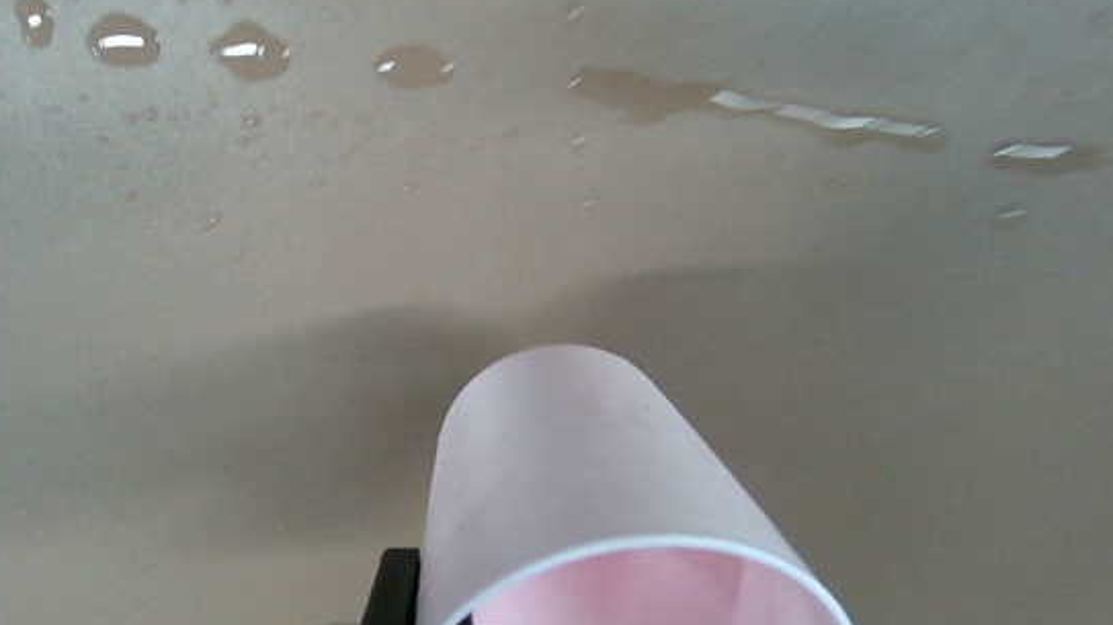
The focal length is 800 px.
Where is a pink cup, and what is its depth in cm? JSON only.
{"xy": [589, 531], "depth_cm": 12.0}
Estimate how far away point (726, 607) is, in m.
0.169
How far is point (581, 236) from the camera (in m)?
0.250
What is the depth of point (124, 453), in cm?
27.3
